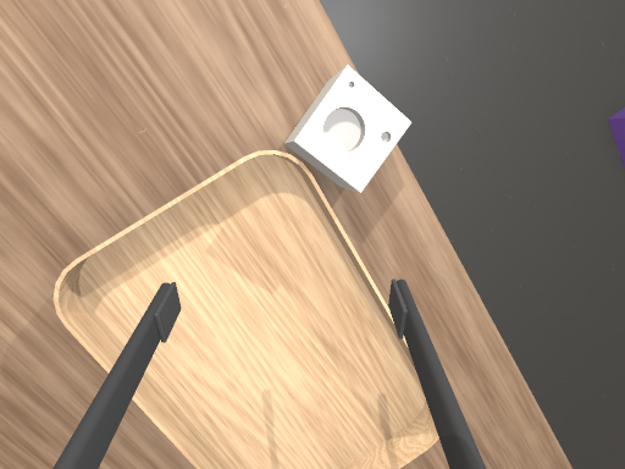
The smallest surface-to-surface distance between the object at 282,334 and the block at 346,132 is 0.7 cm.
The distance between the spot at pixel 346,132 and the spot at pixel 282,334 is 20.1 cm.
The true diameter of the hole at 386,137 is 0.8 cm.
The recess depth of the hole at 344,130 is 1.1 cm.
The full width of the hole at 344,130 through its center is 3.3 cm.
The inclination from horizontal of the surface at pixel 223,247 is 0 degrees.
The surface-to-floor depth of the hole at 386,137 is 0.6 cm.
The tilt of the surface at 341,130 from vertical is 90 degrees.
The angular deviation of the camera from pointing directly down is 17 degrees.
